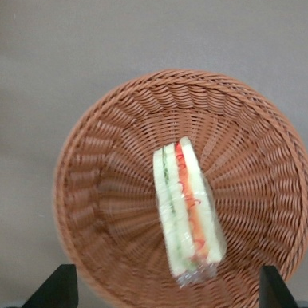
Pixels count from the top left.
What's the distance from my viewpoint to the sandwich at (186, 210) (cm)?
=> Roughly 29.1 centimetres.
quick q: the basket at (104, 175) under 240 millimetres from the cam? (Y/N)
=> N
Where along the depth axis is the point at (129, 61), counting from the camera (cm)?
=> Roughly 39.6 centimetres.
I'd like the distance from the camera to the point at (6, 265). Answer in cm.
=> The point at (6, 265) sits about 44.3 centimetres away.
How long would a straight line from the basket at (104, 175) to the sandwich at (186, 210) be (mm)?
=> Roughly 142 millimetres in a straight line.
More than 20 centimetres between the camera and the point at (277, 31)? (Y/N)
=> Y
